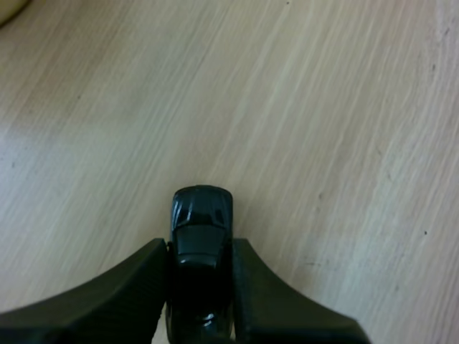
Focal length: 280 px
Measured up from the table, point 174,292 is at 1 inch.
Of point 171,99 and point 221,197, point 221,197 is higher.
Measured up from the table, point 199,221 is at 1 inch.
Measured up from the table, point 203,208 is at 1 inch.
